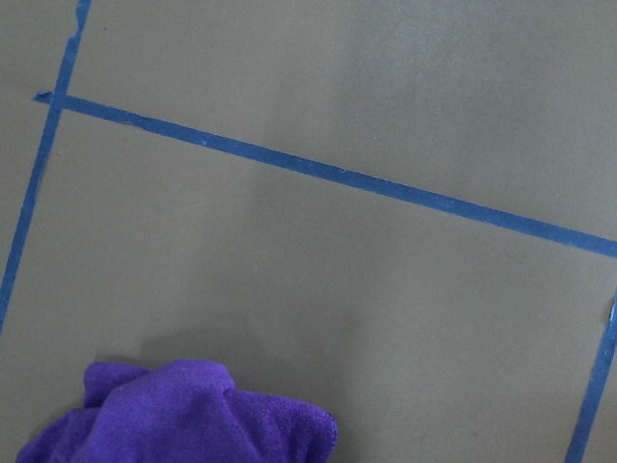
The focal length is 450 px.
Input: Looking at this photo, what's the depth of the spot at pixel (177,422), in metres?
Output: About 0.269 m.
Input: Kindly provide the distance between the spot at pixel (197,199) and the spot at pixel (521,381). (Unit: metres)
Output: About 0.245 m.
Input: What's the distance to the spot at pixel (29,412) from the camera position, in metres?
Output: About 0.321 m.
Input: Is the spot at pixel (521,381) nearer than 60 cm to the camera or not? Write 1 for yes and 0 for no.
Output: 1
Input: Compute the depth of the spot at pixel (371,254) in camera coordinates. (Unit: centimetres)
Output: About 29.5 cm.
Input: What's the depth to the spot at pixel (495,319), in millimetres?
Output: About 287 mm.
